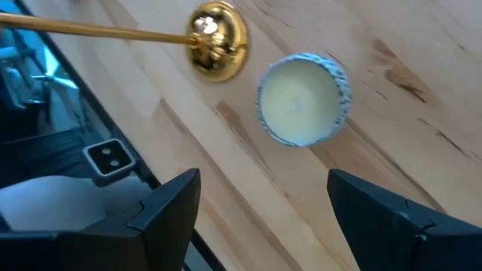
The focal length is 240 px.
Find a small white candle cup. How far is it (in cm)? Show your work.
Location: (303, 98)
Opposite edges: (257, 100), (351, 100)
Size in pixels = 351 - 257 = 94 px
Actual size ≈ 6.2 cm
Depth = focal length · actual size / size in pixels = 240 · 6.2 / 94 = 15.8 cm
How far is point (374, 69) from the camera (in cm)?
16.5
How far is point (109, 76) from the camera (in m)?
0.31
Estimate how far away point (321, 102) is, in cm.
15.8
